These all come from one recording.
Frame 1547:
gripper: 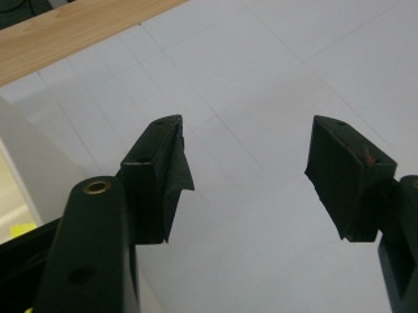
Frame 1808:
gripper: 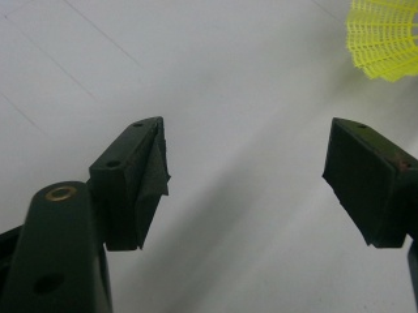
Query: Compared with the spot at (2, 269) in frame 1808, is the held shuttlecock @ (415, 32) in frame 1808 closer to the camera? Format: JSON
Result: {"value": false}
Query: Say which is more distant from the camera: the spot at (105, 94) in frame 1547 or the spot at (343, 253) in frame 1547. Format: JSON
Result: {"value": "spot at (105, 94) in frame 1547"}
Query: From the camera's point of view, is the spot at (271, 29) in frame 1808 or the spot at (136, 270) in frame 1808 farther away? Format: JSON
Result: {"value": "spot at (271, 29) in frame 1808"}
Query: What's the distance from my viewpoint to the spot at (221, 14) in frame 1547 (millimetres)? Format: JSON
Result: {"value_mm": 341}
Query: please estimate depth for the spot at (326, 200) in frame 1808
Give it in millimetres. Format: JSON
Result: {"value_mm": 149}
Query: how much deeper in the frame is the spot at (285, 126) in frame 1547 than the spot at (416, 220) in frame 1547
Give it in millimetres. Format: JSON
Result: {"value_mm": 221}
